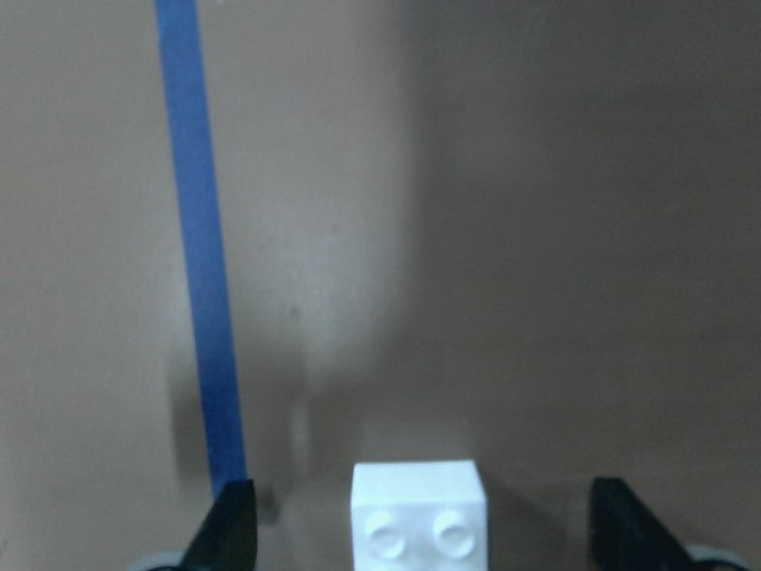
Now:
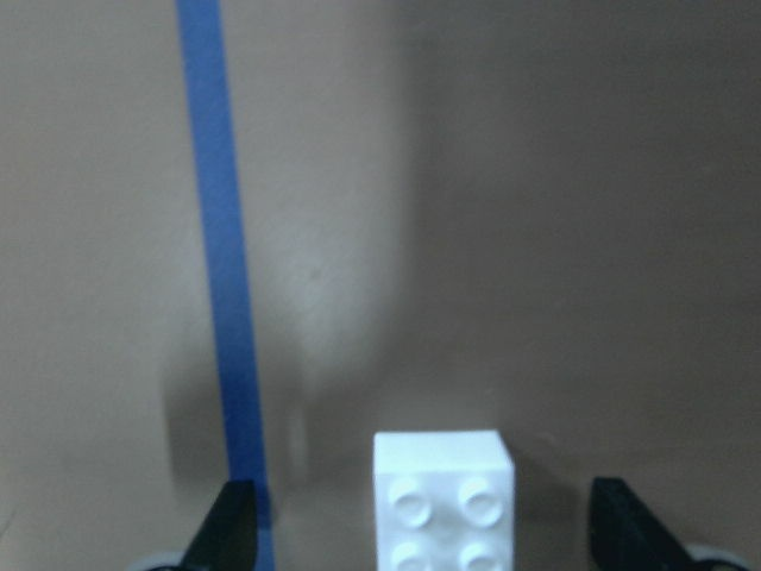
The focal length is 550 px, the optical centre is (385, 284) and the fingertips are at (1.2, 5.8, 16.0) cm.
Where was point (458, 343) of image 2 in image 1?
[434, 376]
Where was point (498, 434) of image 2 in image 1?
[474, 465]
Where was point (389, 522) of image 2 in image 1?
[366, 552]
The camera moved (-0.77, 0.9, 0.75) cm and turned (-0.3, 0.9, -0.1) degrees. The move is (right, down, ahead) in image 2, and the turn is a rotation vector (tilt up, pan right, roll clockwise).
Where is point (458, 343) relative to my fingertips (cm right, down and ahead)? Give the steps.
In image 1: (434, 376)
Lens distortion: small
With the camera's turn undone = (434, 376) rotated by (0.3, -0.9, 0.1) degrees = (425, 373)
Parallax in x = 425 - 458 = -33 px
Pixels from centre = 425 - 385 = 40 px
Depth = (focal length × move right - pixels from centre × move ahead) / parallax = (550 × (-0.77) - 40 × 0.75) / (-33) = (-423.5 - 30) / (-33) = -453.5 / (-33) = 13.7 cm
Right of the camera = (x - centre x) × depth / focal length = (458 - 385) × 13.7 / 550 = 1.8 cm
Down from the camera = (y - centre y) × depth / focal length = (343 - 284) × 13.7 / 550 = 1.5 cm
Offset = (right, down, depth) - fingertips = (1.8, 1.5, 13.7) - (1.2, 5.8, 16.0) = (0.6, -4.3, -2.3) cm
Would closing now pinch that exact spot? no
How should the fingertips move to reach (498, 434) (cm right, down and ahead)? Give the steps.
In image 1: (474, 465)
Lens distortion: small
With the camera's turn undone = (474, 465) rotated by (0.3, -0.9, 0.1) degrees = (465, 462)
Parallax in x = 465 - 498 = -33 px
Pixels from centre = 465 - 385 = 80 px
Depth = (focal length × move right - pixels from centre × move ahead) / parallax = (550 × (-0.77) - 80 × 0.75) / (-33) = (-423.5 - 60) / (-33) = -483.5 / (-33) = 14.7 cm
Right of the camera = (x - centre x) × depth / focal length = (498 - 385) × 14.7 / 550 = 3.0 cm
Down from the camera = (y - centre y) × depth / focal length = (434 - 284) × 14.7 / 550 = 4.0 cm
Offset = (right, down, depth) - fingertips = (3.0, 4.0, 14.7) - (1.2, 5.8, 16.0) = (1.8, -1.8, -1.3) cm
Would closing now pinch that exact spot? no
